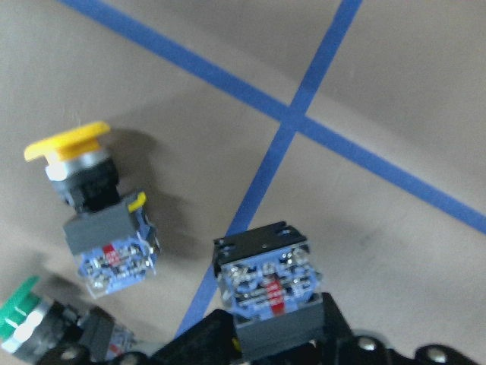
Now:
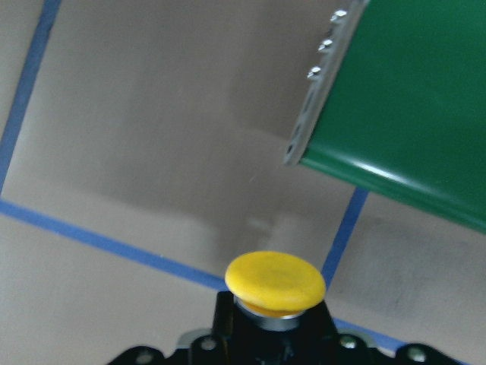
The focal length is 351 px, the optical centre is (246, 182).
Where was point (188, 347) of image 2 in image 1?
on the gripper
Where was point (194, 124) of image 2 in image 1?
out of view
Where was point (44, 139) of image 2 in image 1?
out of view
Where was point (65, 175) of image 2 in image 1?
out of view
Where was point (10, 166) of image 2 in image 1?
out of view
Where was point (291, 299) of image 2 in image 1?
moved
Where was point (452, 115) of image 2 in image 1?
out of view
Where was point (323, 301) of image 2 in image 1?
on the gripper
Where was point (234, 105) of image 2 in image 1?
out of view
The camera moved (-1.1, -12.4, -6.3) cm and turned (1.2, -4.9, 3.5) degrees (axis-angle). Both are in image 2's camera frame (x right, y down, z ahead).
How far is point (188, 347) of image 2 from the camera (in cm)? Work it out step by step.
Match in image 1: it moves with the camera, so can't triangulate
Depth by eye ≈ 11.3 cm
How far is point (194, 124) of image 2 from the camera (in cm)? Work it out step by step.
Match in image 1: out of view, so can't triangulate
Depth by eye ≈ 23.8 cm
